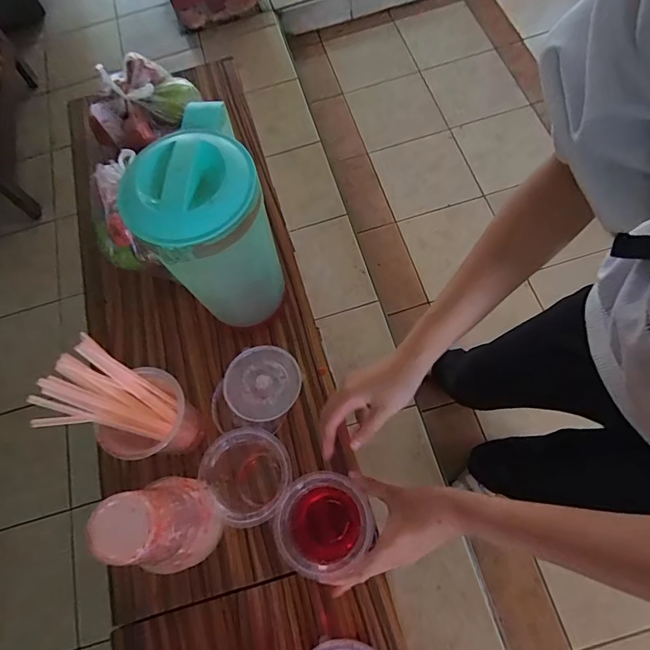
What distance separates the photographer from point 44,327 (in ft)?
4.269

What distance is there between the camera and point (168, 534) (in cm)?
39.7

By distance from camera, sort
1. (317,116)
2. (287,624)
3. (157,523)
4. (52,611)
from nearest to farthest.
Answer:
(157,523), (287,624), (52,611), (317,116)

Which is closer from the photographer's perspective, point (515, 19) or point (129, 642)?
point (129, 642)

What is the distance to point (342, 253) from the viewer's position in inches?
52.99

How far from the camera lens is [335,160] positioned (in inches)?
60.30

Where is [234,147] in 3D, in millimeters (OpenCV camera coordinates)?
(-80, -157, 398)

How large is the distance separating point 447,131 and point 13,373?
1.570m

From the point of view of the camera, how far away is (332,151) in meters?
1.542

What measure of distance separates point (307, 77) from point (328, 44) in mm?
262

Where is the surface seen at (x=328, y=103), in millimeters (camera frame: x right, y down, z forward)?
(11, -812, 1647)

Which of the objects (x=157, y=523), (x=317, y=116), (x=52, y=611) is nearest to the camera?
(x=157, y=523)

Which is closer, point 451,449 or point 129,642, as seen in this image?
point 129,642

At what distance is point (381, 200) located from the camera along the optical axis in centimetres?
147.6

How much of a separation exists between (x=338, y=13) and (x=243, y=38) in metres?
0.431

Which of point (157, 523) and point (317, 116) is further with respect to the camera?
point (317, 116)

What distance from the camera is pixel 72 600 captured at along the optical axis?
1.080 meters

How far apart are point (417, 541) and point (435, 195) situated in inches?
50.24

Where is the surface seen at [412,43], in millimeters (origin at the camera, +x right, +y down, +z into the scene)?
(346, -1114, 1778)

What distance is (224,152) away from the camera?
1.276ft

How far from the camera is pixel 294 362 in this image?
1.825ft

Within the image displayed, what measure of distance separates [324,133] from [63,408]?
1.405 metres

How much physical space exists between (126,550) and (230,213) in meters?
0.289
